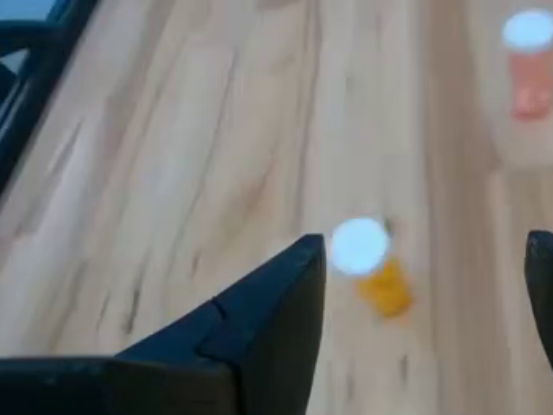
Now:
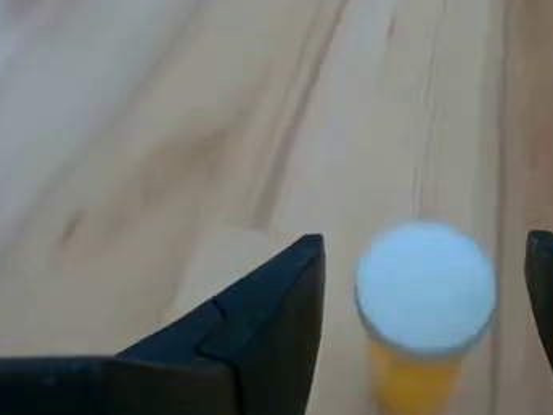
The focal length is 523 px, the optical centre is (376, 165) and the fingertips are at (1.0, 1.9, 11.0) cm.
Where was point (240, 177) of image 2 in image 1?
[277, 210]
